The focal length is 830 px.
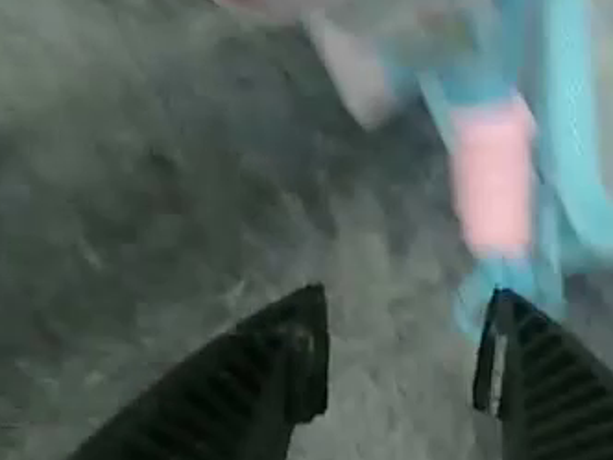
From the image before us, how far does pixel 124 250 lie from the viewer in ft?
0.79

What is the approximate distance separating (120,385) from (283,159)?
78 mm

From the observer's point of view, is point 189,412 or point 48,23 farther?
point 48,23

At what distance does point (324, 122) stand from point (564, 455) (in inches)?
6.80

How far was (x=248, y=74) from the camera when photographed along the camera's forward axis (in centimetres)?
25.3

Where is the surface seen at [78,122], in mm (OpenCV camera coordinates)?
(-64, -31, 245)

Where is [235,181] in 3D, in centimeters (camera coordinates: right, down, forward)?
(-2.1, -1.4, 24.9)

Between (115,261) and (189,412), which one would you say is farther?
(115,261)

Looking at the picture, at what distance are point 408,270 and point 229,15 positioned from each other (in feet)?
0.31

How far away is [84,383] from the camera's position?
23.7cm

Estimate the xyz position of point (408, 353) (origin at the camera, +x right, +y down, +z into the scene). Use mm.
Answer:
(31, 37, 250)

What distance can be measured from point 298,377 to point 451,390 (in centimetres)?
14.2

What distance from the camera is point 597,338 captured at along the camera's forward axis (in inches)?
10.28

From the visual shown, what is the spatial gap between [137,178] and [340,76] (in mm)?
67

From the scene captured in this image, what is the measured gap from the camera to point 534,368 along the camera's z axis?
0.11 metres

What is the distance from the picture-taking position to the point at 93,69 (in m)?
0.25

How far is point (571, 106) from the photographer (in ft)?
0.77

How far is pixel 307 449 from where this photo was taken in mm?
243

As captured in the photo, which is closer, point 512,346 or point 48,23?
point 512,346

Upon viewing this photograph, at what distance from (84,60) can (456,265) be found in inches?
4.95

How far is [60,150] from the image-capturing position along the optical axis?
243mm
